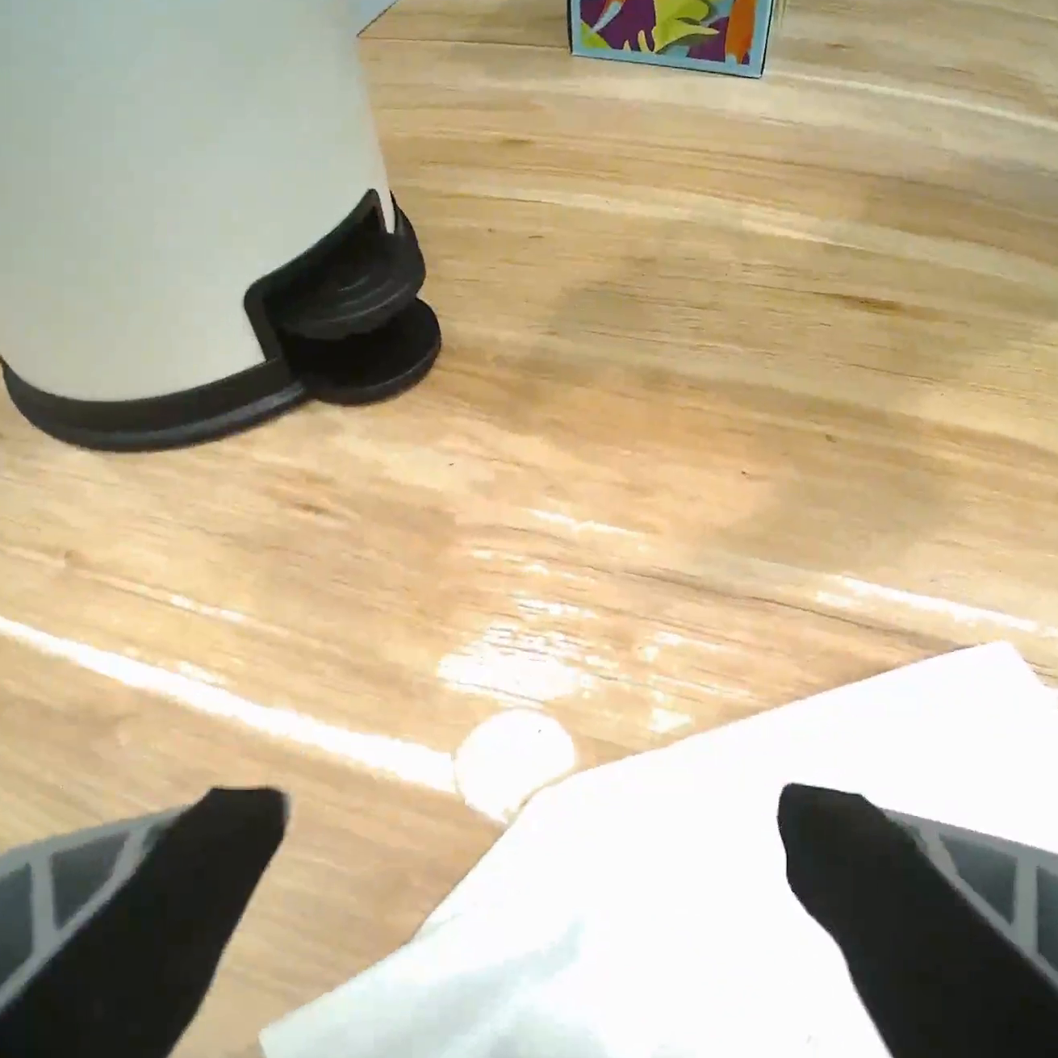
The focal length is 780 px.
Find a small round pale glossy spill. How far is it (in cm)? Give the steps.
Location: (516, 754)
Endpoints: (462, 798), (558, 722)
Apparent span = √((558 - 462)² + (798 - 722)²) = 122 px
Physical span ≈ 3.3 cm
Depth = focal length × physical span / apparent span = 780 × 3.3 / 122 = 21.1 cm
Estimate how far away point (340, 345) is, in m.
0.281
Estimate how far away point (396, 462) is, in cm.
27.0
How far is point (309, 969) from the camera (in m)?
0.185
